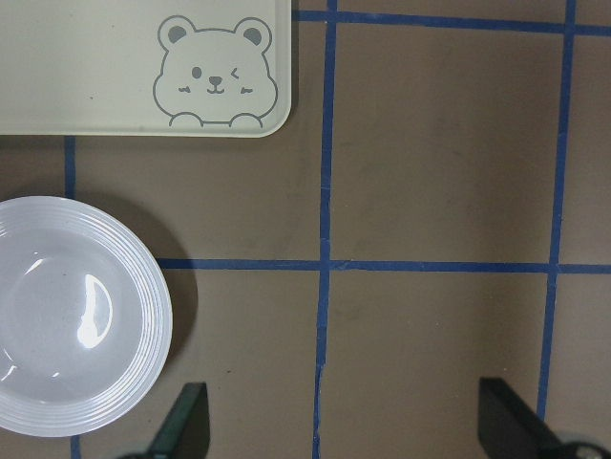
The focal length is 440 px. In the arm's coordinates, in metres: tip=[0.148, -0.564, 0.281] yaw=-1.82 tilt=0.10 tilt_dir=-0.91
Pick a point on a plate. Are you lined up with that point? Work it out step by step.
Plate: at (86, 308)
Spot straight below the gripper: (303, 279)
Error right in the picture ≈ -0.210 m
Error up in the picture ≈ -0.021 m
Picture right, in the arm's axes = (cos(yaw), sin(yaw)) = (cos(-1.82), sin(-1.82)) = (-0.247, -0.969)
Picture up, in the arm's axes = (-sin(yaw), cos(yaw)) = (0.969, -0.247)
Move = error right · picture right + error up · picture up = -0.210 · (-0.247, -0.969) + (-0.021) · (0.969, -0.247) = (0.032, 0.209) m
New position = tip + move = (0.148, -0.564) + (0.032, 0.209) = (0.180, -0.355) m
Length of the move = √(0.032² + 0.209²) = 0.211 m
Lined up (within 0.02 m)? 0.211 ≥ 0.02, so no
